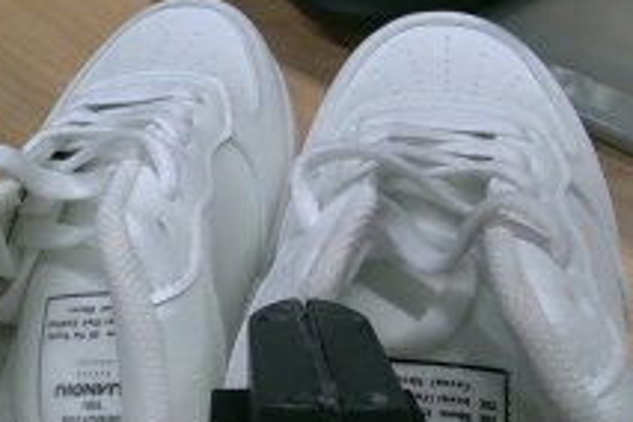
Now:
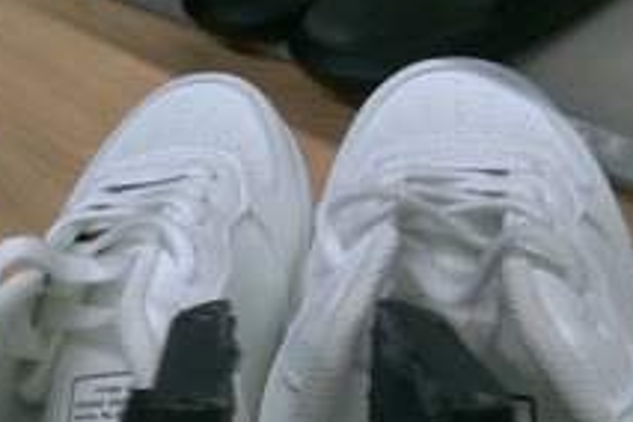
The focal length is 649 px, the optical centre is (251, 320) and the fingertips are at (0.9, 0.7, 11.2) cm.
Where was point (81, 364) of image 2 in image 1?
[56, 283]
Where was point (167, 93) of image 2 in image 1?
[152, 16]
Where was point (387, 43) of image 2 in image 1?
out of view
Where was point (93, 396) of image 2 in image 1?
[67, 316]
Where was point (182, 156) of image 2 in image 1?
[166, 78]
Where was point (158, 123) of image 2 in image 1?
[142, 45]
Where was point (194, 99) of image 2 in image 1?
[180, 23]
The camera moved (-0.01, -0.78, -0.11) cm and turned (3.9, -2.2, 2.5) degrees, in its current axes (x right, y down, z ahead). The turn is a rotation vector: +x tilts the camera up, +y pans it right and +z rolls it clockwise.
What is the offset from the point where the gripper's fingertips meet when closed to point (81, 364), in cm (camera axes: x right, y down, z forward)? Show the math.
Match in image 1: (56, 283)
Lens distortion: small
With the camera's turn undone = (56, 283) rotated by (-3.9, 2.2, -2.5) degrees = (83, 335)
Disparity in y = 335 - 364 = -29 px
Pixels from centre = 335 - 320 = 15 px
Depth = (focal length * move down - pixels from centre * move ahead) / disparity = (649 * (-0.78) - 15 * (-0.11)) / (-29) = (-506.22 - (-1.65)) / (-29) = -504.57 / (-29) = 17.4 cm
Right of the camera = (x - centre x) * depth / focal length = (81 - 251) * 17.4 / 649 = -4.6 cm
Down from the camera = (y - centre y) * depth / focal length = (364 - 320) * 17.4 / 649 = 1.2 cm
From the fingertips = (right, down, depth) - fingertips = (-4.6, 1.2, 17.4) - (0.9, 0.7, 11.2) = (-5.5, 0.5, 6.2) cm
Between the fingers? no
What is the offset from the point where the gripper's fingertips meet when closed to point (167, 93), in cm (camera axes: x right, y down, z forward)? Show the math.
Match in image 1: (152, 16)
Lens distortion: small, but there's too little parallax to triangulate reliably
Depth by eye: about 26.0 cm
Right of the camera = (x - centre x) * depth / focal length = (167 - 251) * 26.0 / 649 = -3.4 cm
Down from the camera = (y - centre y) * depth / focal length = (93 - 320) * 26.0 / 649 = -9.1 cm
From the fingertips = (right, down, depth) - fingertips = (-3.4, -9.1, 26.0) - (0.9, 0.7, 11.2) = (-4.3, -9.8, 14.8) cm
Between the fingers? no
